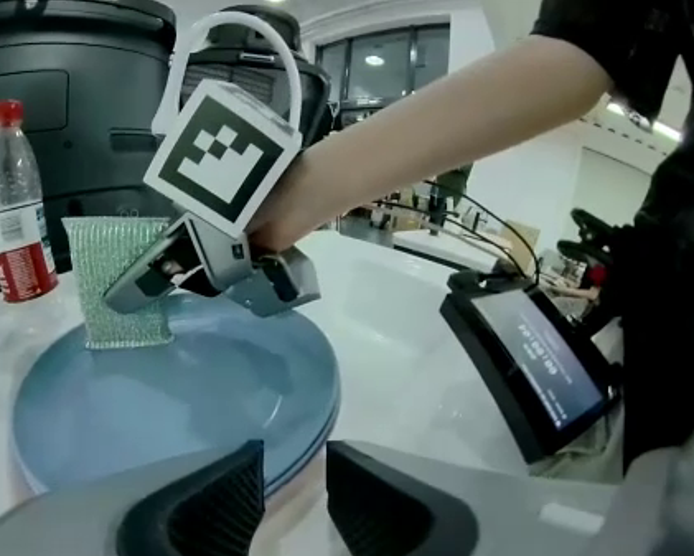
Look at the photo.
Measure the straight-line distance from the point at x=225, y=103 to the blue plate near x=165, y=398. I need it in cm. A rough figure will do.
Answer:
20
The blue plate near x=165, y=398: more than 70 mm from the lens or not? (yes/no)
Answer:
yes
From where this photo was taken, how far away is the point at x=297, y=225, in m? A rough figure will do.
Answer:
0.16
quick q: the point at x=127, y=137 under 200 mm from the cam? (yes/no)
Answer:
no
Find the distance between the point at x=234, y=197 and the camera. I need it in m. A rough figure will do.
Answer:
0.13
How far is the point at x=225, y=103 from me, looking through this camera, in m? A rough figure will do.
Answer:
0.11
